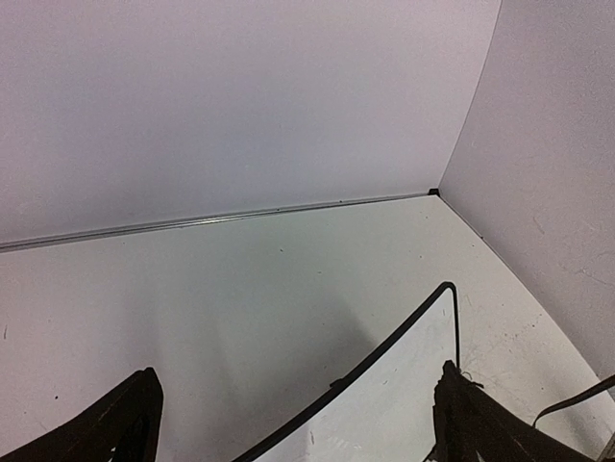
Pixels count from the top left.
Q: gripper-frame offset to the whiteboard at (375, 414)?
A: 0.058 meters to the right, 0.140 meters down, 0.074 meters forward
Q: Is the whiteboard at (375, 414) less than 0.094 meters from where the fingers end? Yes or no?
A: no
